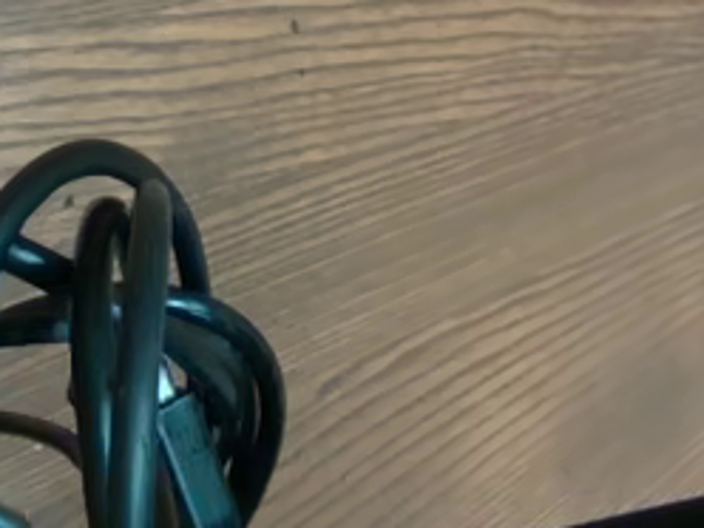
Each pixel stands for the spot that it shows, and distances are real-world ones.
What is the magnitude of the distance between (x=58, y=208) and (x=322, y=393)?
6.03 inches

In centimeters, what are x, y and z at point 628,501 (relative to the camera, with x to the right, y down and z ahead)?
(16.5, 14.6, 60.7)

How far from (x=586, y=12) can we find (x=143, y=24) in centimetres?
31.0

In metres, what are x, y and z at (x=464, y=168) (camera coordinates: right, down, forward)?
(0.053, -0.048, 0.484)

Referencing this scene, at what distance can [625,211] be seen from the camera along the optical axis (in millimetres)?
599

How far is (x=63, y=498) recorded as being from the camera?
318 mm

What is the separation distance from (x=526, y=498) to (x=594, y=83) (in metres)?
0.240

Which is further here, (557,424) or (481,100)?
(557,424)

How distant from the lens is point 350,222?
425 millimetres

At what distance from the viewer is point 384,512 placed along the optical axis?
44.4cm

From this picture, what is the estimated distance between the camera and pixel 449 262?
0.477 metres

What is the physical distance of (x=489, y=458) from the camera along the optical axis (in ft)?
1.650

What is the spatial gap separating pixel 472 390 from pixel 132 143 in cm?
23.6

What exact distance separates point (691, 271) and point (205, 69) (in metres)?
0.413

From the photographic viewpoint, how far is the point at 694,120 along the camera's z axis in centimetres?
66.0

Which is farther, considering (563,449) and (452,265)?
(563,449)

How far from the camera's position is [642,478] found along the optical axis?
0.618m

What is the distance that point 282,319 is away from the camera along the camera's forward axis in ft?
1.295

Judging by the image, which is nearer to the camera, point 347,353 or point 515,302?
point 347,353

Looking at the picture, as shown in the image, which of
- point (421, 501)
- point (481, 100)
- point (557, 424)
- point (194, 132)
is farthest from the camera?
point (557, 424)

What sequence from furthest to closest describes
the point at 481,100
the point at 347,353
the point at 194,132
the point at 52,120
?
the point at 481,100 → the point at 347,353 → the point at 194,132 → the point at 52,120

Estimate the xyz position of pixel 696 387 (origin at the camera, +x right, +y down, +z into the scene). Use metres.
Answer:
(0.223, 0.082, 0.669)

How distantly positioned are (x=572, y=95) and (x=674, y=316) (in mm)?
177
